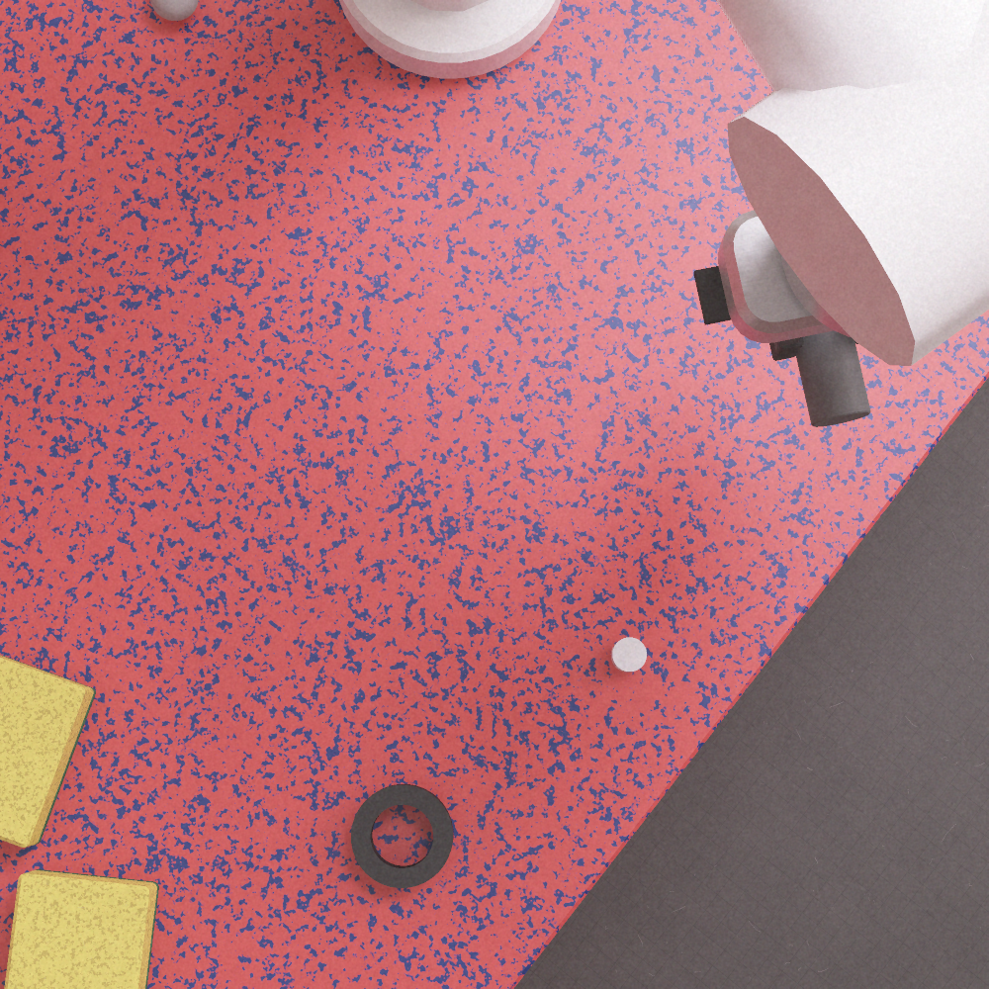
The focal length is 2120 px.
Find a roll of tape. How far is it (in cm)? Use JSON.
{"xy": [383, 866], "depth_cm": 107.8}
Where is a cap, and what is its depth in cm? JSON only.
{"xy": [628, 655], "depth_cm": 109.5}
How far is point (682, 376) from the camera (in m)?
1.125
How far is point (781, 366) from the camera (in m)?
1.126
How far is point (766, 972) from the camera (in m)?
1.774
